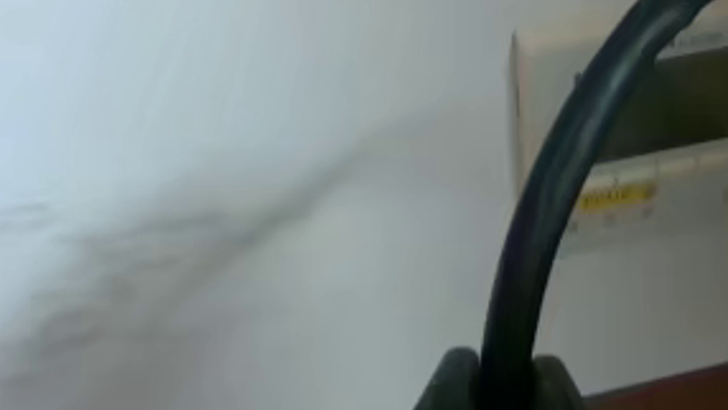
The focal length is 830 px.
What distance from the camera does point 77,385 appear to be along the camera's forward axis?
1.473 feet

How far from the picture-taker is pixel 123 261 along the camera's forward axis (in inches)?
15.61

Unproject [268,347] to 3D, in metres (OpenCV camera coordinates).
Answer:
(-0.045, 0.071, 0.445)

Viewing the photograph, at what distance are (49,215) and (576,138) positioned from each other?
32.6 centimetres

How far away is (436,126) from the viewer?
1.187 feet

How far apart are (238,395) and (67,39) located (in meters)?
0.221

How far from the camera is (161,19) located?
31.9 cm

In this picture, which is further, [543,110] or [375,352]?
[375,352]

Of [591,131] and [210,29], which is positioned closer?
[591,131]

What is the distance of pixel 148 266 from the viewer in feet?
1.314

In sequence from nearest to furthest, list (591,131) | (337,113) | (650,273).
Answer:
(591,131) → (337,113) → (650,273)

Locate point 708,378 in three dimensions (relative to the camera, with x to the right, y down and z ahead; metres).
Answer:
(0.206, 0.104, 0.480)

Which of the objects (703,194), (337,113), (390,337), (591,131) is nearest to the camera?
(591,131)

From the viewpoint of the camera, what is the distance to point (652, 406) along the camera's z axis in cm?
47.6

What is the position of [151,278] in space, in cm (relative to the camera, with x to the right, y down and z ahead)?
(-9.4, 3.2, 40.6)

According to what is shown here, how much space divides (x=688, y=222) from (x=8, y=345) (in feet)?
1.077

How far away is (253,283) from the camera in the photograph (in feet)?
1.362

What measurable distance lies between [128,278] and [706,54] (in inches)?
10.86

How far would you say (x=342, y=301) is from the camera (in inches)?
16.93

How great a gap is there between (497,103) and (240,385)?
210 mm

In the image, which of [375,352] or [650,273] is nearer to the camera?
[650,273]

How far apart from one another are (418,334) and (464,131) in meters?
0.135

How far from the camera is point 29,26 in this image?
0.317 meters
